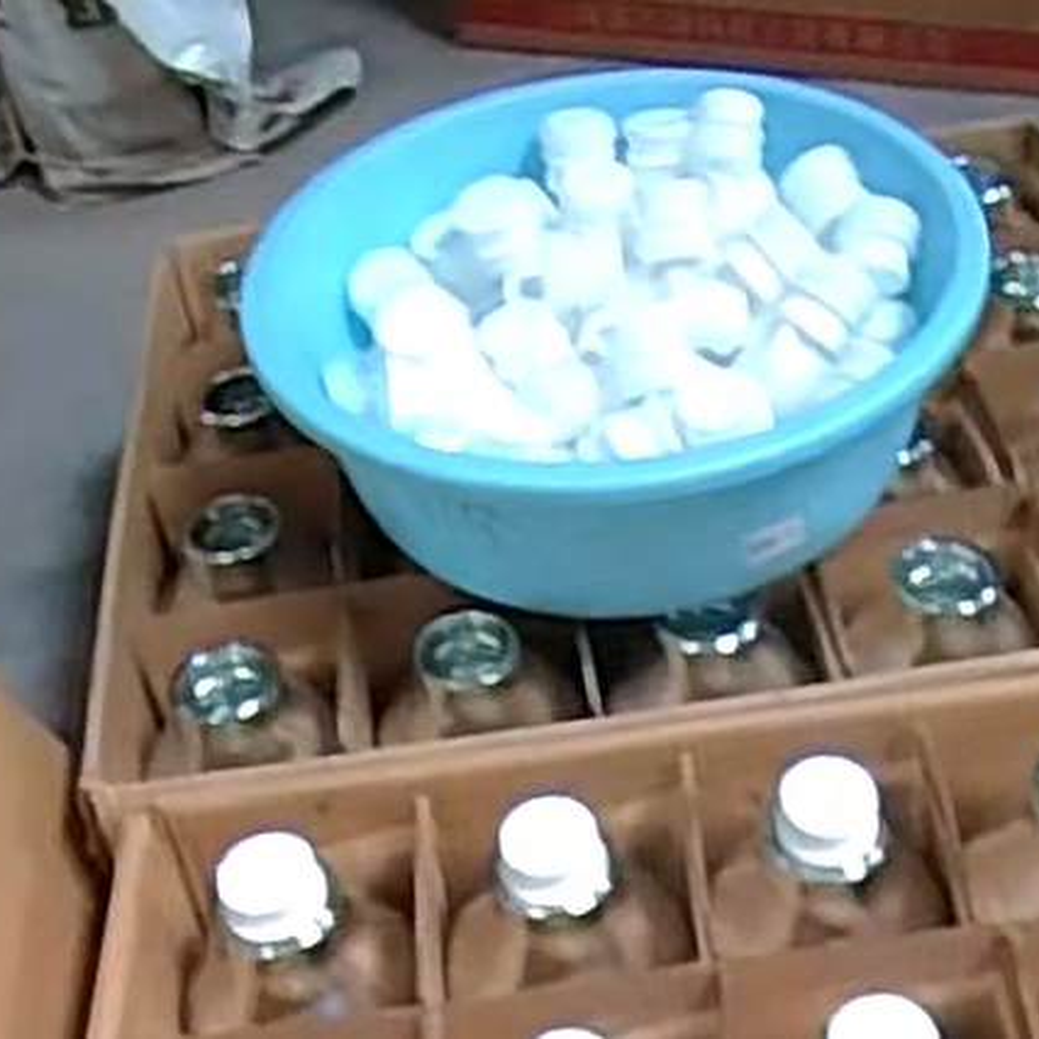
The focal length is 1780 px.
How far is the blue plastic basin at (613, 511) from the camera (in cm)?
95.8
